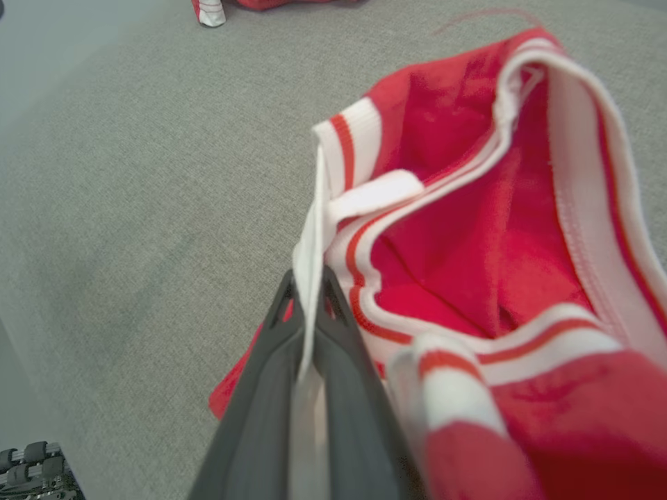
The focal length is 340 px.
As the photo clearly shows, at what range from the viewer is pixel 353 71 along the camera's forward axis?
258mm

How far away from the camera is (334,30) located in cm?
29.0

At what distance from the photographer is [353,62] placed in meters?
0.26

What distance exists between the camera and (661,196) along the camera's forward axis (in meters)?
0.18

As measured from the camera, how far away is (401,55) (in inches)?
10.23

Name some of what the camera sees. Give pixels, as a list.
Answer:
- jersey (476, 243)

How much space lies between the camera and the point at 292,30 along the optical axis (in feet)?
0.99

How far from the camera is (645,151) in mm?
190
